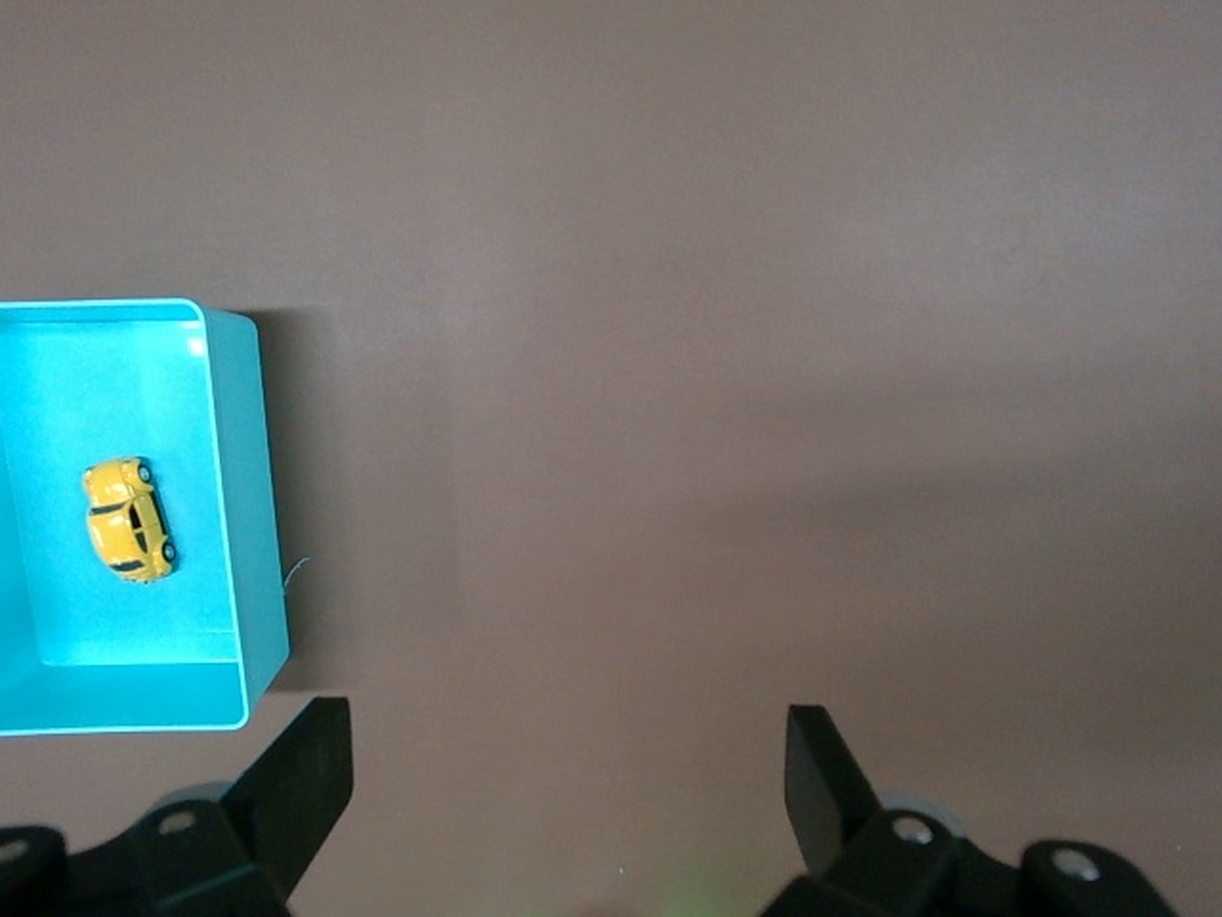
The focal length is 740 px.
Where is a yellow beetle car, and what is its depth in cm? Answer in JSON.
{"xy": [134, 545], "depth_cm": 61.0}
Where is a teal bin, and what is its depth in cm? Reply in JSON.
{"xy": [155, 381], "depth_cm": 62.1}
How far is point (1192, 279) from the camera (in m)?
0.629
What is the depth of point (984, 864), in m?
0.106
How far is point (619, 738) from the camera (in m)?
0.678
